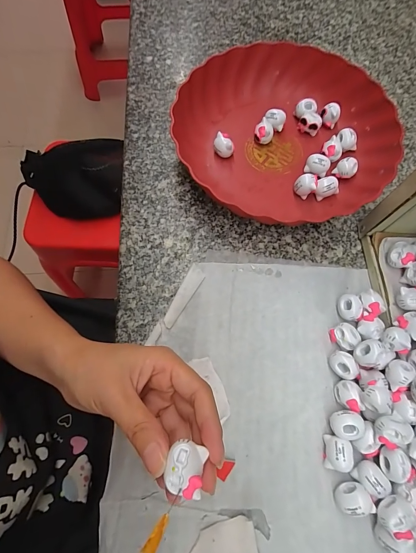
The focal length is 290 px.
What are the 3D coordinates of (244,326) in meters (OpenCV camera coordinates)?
(0.035, 0.049, 0.279)

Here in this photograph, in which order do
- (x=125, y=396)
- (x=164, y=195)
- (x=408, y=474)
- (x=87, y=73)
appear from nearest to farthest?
(x=125, y=396)
(x=408, y=474)
(x=164, y=195)
(x=87, y=73)

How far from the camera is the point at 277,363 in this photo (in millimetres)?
270

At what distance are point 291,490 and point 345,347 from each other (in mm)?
128

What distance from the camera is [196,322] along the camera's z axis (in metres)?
0.281

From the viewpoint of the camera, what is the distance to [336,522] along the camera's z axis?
0.231 m

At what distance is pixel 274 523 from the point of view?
0.747 ft

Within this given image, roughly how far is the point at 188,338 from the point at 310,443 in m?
0.139

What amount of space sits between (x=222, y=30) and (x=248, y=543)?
0.621 m

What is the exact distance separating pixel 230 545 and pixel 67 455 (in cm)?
17.5

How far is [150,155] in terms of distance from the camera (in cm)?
35.1

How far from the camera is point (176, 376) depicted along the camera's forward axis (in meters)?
0.183

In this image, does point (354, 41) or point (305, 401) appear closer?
point (305, 401)

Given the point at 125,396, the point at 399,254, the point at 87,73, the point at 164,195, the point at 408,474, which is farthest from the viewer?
the point at 87,73

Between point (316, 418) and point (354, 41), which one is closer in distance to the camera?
point (316, 418)

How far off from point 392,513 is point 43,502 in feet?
0.945

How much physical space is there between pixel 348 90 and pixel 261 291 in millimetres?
278

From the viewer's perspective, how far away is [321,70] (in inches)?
14.36

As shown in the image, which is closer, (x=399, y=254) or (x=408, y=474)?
(x=408, y=474)

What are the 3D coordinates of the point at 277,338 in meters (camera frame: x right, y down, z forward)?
(0.066, 0.060, 0.277)

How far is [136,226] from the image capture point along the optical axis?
31.6 cm

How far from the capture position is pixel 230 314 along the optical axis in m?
0.282

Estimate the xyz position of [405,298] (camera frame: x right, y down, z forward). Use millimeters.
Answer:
(180, 20, 267)
